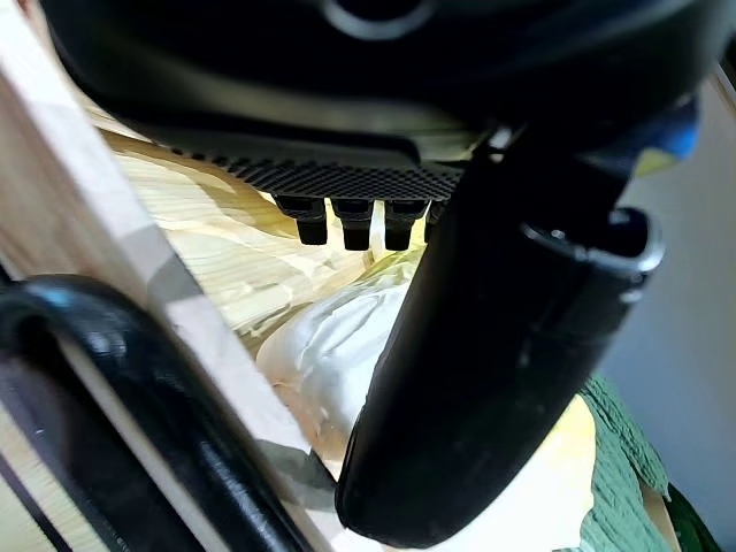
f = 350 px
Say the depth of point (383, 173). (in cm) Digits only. 7.2
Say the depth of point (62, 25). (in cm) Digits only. 4.1
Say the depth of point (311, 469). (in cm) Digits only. 9.6
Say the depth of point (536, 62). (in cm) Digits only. 4.2
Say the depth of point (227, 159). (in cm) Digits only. 6.6
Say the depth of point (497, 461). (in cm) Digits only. 6.7
